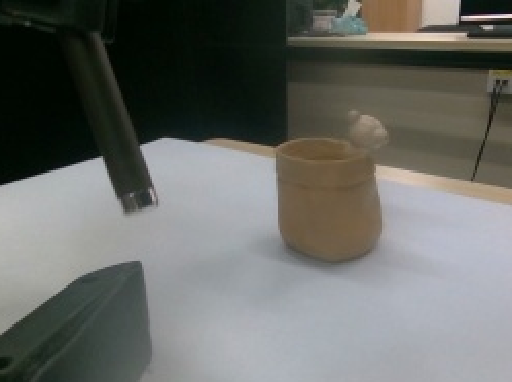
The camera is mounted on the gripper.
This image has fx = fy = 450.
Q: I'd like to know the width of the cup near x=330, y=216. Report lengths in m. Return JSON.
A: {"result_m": 0.077}
